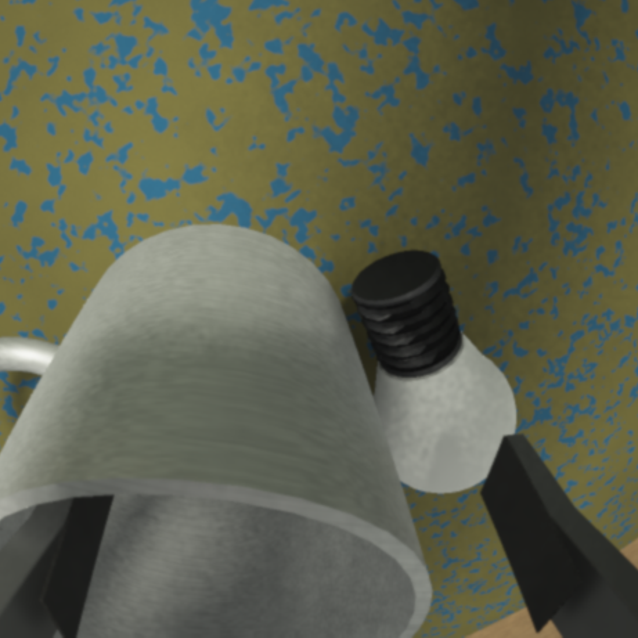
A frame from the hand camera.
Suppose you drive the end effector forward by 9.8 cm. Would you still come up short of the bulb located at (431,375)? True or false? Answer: False
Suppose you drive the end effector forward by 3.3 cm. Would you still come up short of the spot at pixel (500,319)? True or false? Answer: True
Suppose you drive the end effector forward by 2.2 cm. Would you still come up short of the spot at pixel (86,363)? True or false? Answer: False
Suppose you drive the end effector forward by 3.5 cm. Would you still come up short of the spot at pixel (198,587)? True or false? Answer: False
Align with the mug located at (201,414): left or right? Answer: The mug located at (201,414) is positioned to the gripper's left.
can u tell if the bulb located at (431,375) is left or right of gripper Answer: Relative to my fingers, the bulb located at (431,375) is on my right.
